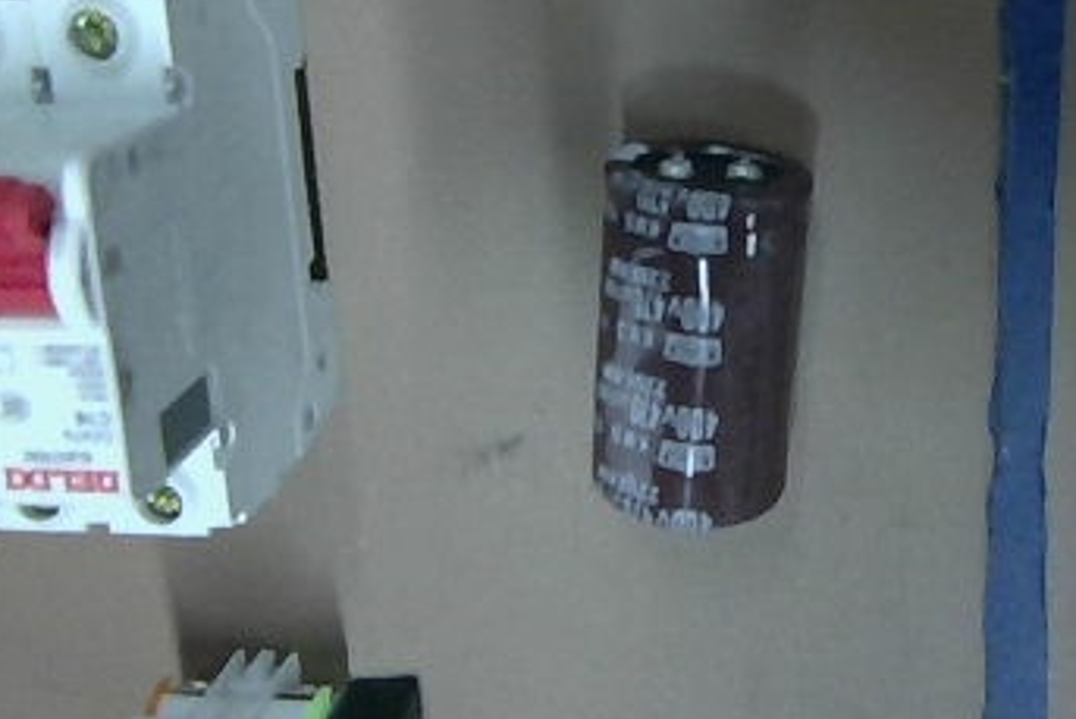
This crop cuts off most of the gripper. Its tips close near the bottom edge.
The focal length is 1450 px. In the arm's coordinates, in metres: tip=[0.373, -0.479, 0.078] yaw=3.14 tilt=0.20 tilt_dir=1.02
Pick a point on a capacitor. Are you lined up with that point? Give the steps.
Capacitor: pixel (704, 224)
Where the gripper would land: (867, 413)
Error right in the picture ≈ -0.021 m
Error up in the picture ≈ 0.041 m
Picture right, in the arm's axes = (cos(yaw), sin(yaw)) = (cos(3.14), sin(3.14)) = (-1.000, 0.002)
Picture up, in the arm's axes = (-sin(yaw), cos(yaw)) = (-0.002, -1.000)
Move = error right × picture right + error up × picture up = -0.021 × (-1.000, 0.002) + 0.041 × (-0.002, -1.000) = (0.021, -0.041) m
New position = tip + move = (0.373, -0.479) + (0.021, -0.041) = (0.394, -0.520) m
Length of the move = √(0.021² + (-0.041)²) = 0.046 m
Lined up (within 0.02 m)? 0.046 ≥ 0.02, so no
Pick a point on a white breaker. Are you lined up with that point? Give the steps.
White breaker: pixel (67, 287)
Where the gripper would land: (867, 413)
Error right in the picture ≈ -0.088 m
Error up in the picture ≈ 0.045 m
Picture right, in the arm's axes = (cos(yaw), sin(yaw)) = (cos(3.14), sin(3.14)) = (-1.000, 0.002)
Picture up, in the arm's axes = (-sin(yaw), cos(yaw)) = (-0.002, -1.000)
Move = error right × picture right + error up × picture up = -0.088 × (-1.000, 0.002) + 0.045 × (-0.002, -1.000) = (0.088, -0.045) m
New position = tip + move = (0.373, -0.479) + (0.088, -0.045) = (0.461, -0.524) m
Length of the move = √(0.088² + (-0.045)²) = 0.099 m
Lined up (within 0.02 m)? 0.099 ≥ 0.02, so no
